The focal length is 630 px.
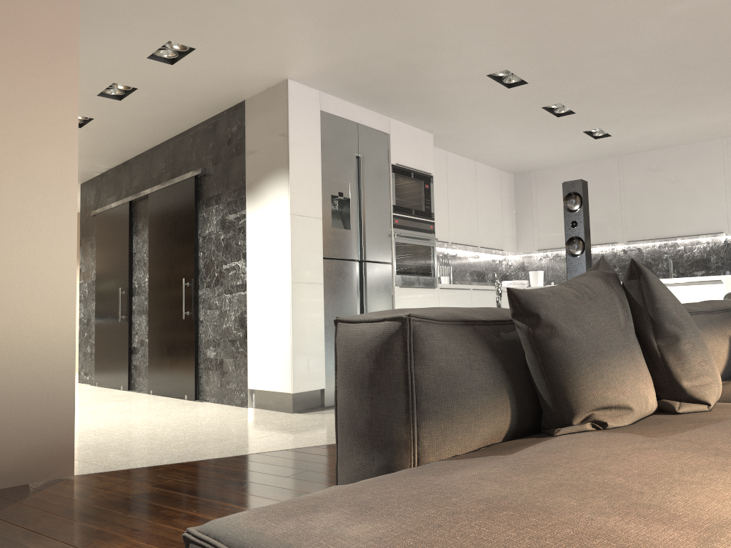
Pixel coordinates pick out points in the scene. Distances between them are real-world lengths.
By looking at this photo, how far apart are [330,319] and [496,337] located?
3644mm

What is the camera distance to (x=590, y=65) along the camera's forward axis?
14.8 ft

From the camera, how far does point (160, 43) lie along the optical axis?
4.24 meters

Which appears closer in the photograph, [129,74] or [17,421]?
[17,421]

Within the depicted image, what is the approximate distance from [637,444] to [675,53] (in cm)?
407

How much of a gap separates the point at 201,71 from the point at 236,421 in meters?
2.51

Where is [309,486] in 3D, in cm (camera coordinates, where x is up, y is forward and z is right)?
(-87, 260, -23)

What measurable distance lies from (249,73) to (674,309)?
394cm

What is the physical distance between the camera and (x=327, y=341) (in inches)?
196

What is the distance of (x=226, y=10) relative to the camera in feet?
12.4

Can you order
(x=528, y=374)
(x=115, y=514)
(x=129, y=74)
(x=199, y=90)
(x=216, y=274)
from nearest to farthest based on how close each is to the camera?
(x=528, y=374) → (x=115, y=514) → (x=129, y=74) → (x=199, y=90) → (x=216, y=274)

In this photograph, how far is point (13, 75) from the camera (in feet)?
9.90

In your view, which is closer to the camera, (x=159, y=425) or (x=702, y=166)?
(x=159, y=425)

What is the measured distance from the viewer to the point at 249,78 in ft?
15.8

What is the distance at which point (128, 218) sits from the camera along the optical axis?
23.1 ft

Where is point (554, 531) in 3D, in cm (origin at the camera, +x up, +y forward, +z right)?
(-30, 73, 22)

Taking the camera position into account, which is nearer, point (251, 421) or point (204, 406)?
point (251, 421)

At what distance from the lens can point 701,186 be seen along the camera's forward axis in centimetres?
652

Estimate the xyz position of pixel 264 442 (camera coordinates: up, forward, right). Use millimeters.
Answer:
(-944, 3614, -563)

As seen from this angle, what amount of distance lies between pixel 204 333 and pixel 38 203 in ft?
9.18

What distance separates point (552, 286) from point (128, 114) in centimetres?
512

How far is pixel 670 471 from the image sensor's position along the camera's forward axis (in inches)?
36.5

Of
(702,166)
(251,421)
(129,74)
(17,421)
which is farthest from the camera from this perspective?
(702,166)
